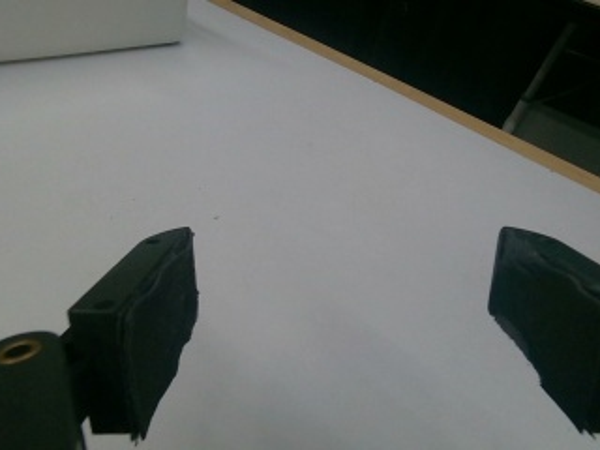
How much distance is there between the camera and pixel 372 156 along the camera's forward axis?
31.9cm

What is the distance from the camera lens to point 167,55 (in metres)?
0.38

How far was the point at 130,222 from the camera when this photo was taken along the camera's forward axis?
21.2 centimetres

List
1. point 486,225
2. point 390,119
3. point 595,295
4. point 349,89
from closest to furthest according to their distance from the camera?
1. point 595,295
2. point 486,225
3. point 390,119
4. point 349,89

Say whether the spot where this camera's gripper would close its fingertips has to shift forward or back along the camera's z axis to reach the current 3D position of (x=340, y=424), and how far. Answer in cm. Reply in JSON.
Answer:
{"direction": "forward", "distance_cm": 4.5}

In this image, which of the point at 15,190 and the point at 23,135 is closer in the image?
the point at 15,190

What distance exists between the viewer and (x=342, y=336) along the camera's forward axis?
0.19 m

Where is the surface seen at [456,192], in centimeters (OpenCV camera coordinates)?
(11.9, -2.5, 30.6)

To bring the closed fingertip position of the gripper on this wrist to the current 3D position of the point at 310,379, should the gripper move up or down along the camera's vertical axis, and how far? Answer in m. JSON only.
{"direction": "down", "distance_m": 0.058}

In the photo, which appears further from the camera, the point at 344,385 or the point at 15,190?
the point at 15,190

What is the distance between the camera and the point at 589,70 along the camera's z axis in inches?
56.02

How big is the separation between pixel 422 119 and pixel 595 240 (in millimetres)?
183

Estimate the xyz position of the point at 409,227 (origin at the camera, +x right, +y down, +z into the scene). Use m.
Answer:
(0.070, 0.002, 0.260)

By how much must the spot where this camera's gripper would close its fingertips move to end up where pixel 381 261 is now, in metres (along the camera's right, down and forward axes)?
(0.036, 0.014, 0.119)

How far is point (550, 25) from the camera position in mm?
1343

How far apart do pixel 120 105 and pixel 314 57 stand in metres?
0.25

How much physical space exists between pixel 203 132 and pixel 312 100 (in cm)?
12.5

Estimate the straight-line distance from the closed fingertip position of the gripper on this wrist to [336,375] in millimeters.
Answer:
83

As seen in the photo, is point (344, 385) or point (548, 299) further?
point (344, 385)

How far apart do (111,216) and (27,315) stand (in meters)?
0.07

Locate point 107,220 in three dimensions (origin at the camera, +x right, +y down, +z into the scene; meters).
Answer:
(-0.099, -0.002, 0.210)

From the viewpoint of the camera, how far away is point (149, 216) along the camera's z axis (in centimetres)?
21.8

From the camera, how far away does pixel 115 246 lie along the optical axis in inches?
7.80

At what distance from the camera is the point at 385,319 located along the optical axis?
0.20 meters

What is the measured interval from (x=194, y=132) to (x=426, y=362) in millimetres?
213

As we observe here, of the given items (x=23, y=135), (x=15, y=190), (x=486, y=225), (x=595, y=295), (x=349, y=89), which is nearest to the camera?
(x=595, y=295)

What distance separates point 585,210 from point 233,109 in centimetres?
29.9
